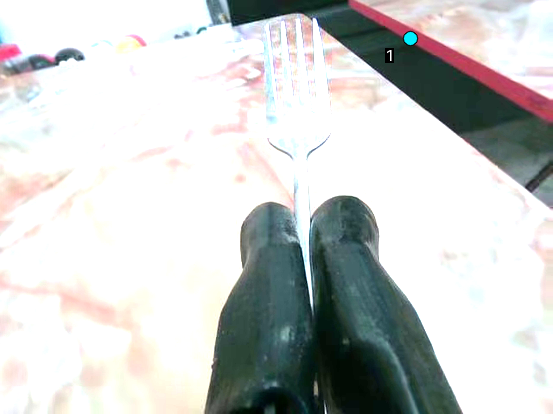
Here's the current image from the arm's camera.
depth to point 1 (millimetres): 489
